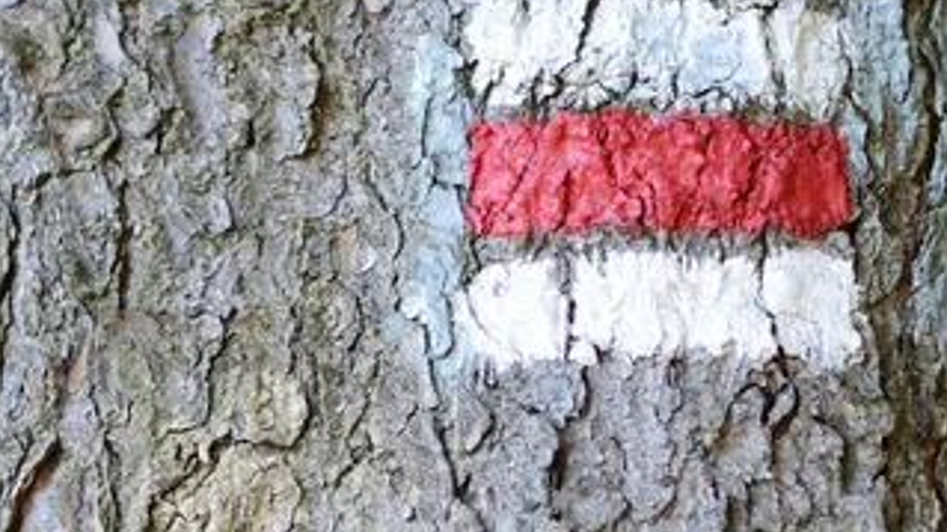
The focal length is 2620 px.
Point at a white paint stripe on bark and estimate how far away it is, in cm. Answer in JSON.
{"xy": [663, 307], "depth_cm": 68.2}
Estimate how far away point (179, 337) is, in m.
0.695
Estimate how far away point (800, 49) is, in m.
0.694
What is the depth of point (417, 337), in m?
0.686
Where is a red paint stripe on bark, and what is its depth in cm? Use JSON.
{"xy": [654, 173], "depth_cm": 68.7}
